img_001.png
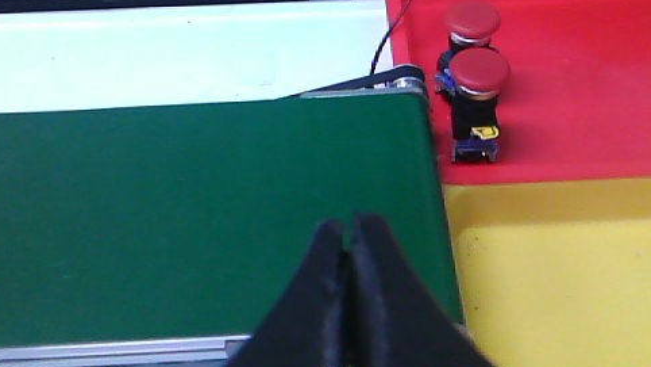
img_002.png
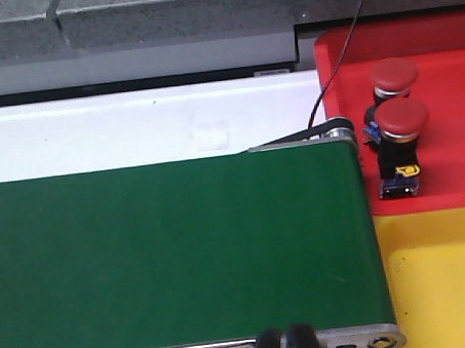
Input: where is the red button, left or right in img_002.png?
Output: right
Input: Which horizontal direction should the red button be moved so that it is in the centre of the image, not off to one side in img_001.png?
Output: left
